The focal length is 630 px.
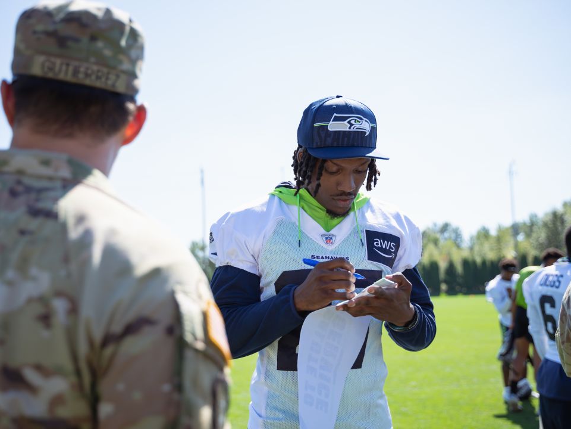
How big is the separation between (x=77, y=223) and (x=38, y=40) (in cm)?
40

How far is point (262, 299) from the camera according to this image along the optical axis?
2518mm

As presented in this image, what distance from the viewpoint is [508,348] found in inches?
352

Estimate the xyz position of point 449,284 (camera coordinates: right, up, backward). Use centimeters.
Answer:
(1440, -612, -5607)

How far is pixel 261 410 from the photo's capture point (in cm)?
246

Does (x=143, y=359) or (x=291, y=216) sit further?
(x=291, y=216)

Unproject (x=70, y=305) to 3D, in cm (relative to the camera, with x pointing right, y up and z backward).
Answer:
(-39, -16, -113)

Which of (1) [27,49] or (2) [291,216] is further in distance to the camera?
(2) [291,216]

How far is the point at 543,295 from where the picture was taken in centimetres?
546

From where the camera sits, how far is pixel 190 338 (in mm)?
1135

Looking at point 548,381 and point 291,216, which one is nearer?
point 291,216

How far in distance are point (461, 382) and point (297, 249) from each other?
9906 millimetres

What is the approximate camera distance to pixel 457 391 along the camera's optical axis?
1062 centimetres

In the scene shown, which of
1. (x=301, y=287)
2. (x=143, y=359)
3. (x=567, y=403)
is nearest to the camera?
(x=143, y=359)

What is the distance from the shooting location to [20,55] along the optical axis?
1.30 m

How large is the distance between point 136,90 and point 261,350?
4.65 feet

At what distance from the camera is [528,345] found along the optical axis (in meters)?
8.30

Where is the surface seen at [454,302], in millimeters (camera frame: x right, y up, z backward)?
(10518, -5495, -39813)

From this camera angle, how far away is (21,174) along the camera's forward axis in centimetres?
127

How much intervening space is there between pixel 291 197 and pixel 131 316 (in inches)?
62.8

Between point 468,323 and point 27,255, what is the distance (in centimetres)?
2389

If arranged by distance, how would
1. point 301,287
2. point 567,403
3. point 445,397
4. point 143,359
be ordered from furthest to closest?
point 445,397 > point 567,403 > point 301,287 > point 143,359

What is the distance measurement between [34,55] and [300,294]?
4.15 ft
